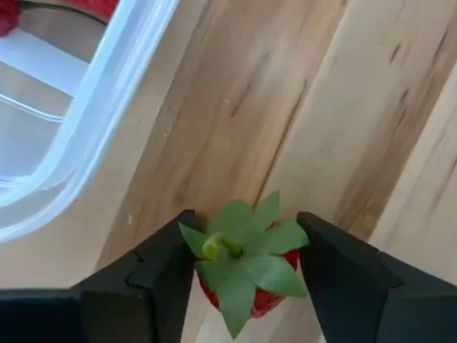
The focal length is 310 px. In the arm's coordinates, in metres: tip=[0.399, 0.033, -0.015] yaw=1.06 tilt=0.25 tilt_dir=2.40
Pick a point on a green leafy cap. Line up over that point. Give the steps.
Green leafy cap: at (246, 257)
Where the gripper would land: (252, 228)
Gap right in the picture ≈ -0.004 m
Gap up in the picture ≈ -0.002 m
Picture right, in the arm's axes = (cos(yaw), sin(yaw)) = (cos(1.06), sin(1.06)) = (0.489, 0.872)
Picture up, in the arm's axes = (-sin(yaw), cos(yaw)) = (-0.872, 0.489)
Move = gap right · picture right + gap up · picture up = -0.004 · (0.489, 0.872) + (-0.002) · (-0.872, 0.489) = (0.000, -0.004) m
Target = tip + move = (0.399, 0.033) + (0.000, -0.004) = (0.399, 0.029) m
Length of the move = √(0.000² + (-0.004)²) = 0.004 m
Already lined up (within 0.02 m)? 0.004 < 0.02, so yes
